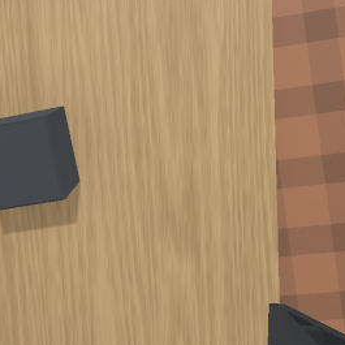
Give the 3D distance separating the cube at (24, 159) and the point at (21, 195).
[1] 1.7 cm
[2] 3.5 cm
1
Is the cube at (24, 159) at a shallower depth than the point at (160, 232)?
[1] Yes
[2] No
1
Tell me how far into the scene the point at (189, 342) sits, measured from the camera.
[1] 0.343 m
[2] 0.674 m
1
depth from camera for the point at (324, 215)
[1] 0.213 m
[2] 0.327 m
2
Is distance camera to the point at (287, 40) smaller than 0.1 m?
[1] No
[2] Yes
1
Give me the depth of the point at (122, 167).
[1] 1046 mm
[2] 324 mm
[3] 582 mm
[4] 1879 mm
2
